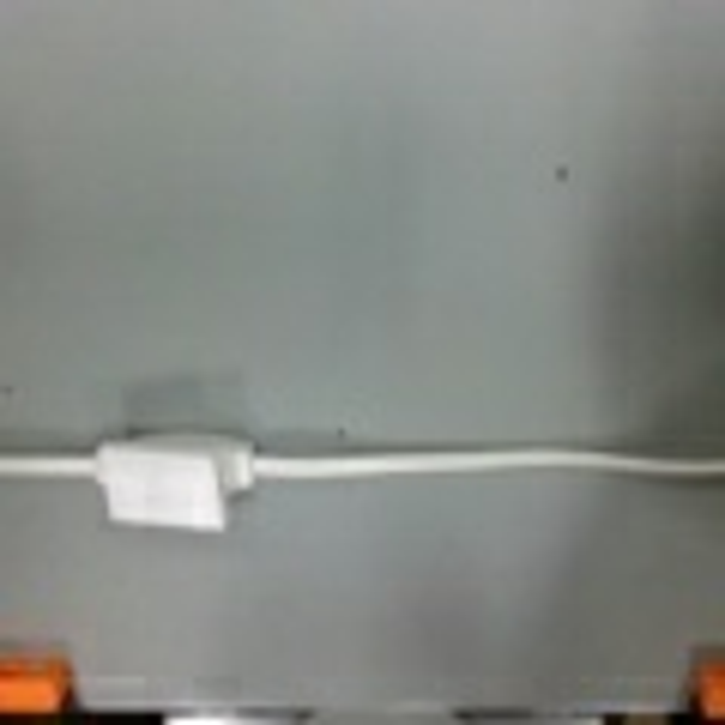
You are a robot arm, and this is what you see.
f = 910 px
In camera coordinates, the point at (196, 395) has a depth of 34 centimetres.
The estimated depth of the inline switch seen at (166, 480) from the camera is 33 centimetres.
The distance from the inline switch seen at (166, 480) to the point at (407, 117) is 15 centimetres.
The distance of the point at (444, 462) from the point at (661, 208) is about 12 centimetres.
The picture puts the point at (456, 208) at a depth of 31 centimetres.
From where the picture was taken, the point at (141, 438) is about 34 centimetres away.
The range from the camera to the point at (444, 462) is 34 centimetres.
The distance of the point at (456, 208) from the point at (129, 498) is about 15 centimetres.
